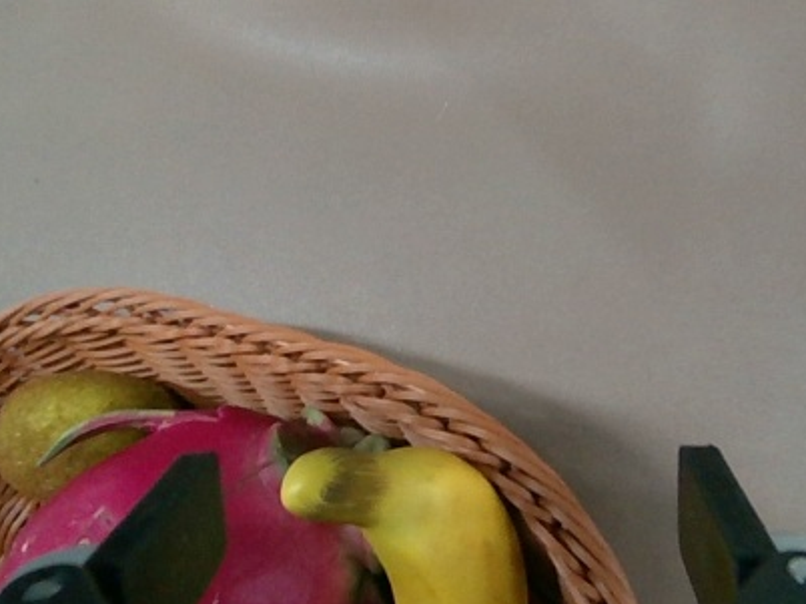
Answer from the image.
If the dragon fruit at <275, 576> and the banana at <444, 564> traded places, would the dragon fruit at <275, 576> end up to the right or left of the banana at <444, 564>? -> Right.
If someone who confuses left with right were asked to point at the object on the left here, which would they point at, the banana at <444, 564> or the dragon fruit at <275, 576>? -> The banana.
